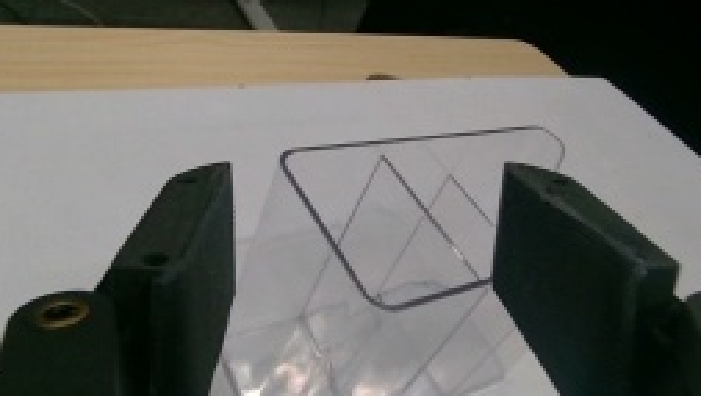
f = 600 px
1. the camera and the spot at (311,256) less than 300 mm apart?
yes
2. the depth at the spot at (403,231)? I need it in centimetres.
Somewhere near 22.3 cm.
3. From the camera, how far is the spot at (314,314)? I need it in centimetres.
The camera is 17.6 cm from the spot at (314,314).
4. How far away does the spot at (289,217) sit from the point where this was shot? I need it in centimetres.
I'd say 17.7 cm.
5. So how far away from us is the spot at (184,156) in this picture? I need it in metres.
Approximately 0.316 m.
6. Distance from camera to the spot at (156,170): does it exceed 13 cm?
yes
